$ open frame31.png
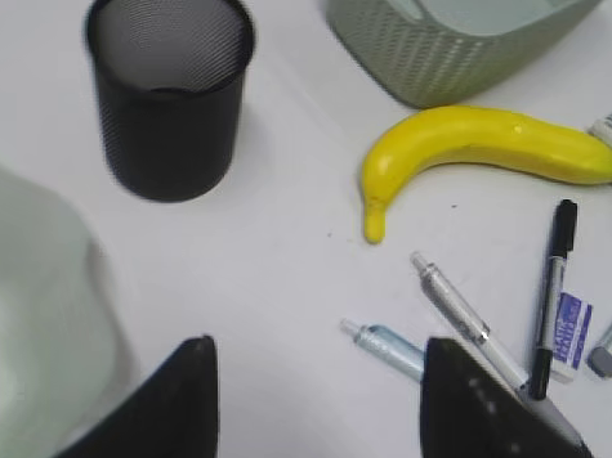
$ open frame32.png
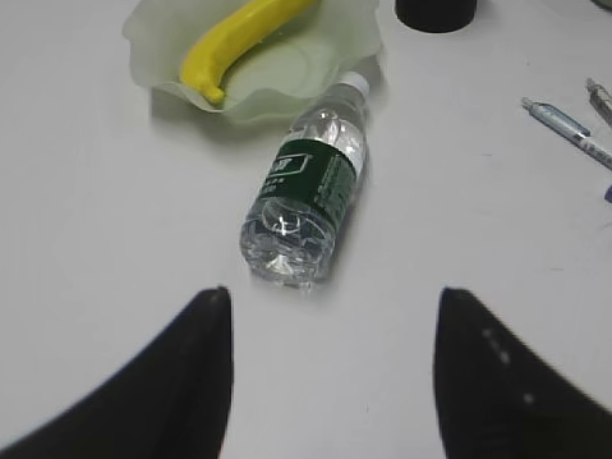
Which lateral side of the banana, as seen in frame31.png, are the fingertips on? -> left
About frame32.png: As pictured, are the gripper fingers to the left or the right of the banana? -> right
